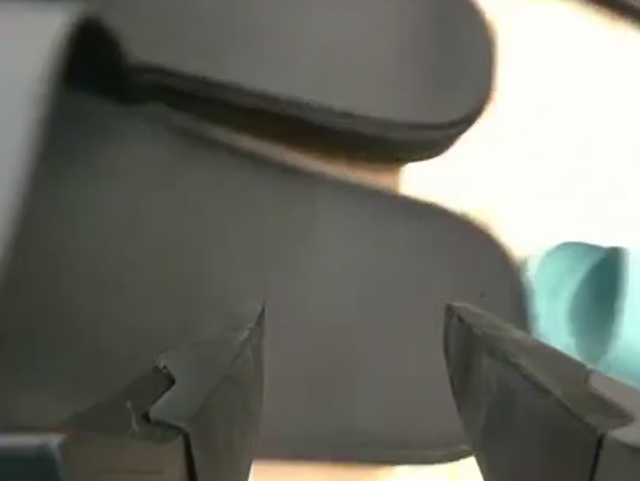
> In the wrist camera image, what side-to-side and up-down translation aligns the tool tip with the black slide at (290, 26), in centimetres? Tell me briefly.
Approximately 1.6 cm to the left and 6.0 cm up.
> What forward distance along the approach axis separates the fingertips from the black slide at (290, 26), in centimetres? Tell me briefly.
Still 7.0 cm.
